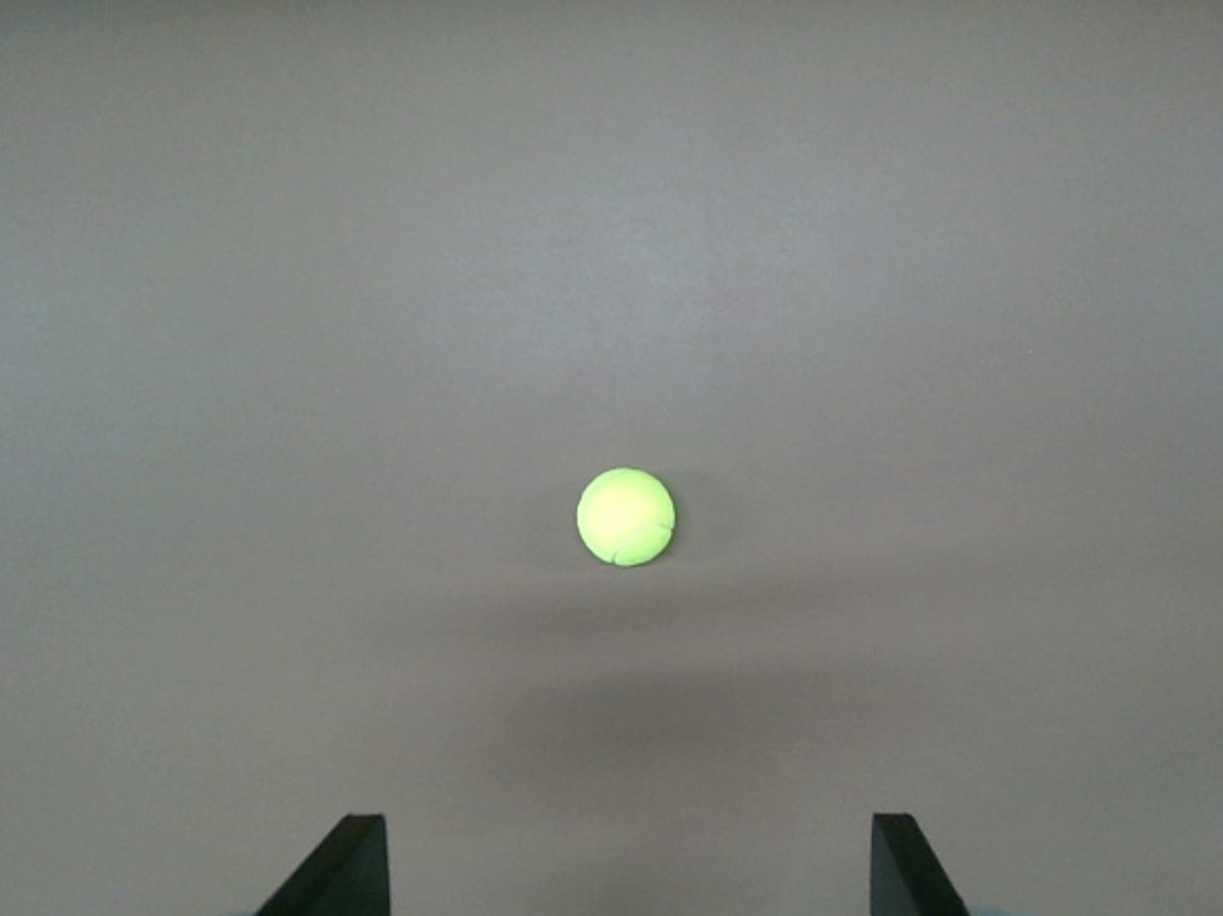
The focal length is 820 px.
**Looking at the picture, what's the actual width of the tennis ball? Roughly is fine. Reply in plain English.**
roughly 3 in

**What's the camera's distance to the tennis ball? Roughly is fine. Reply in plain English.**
Close to 21 in.

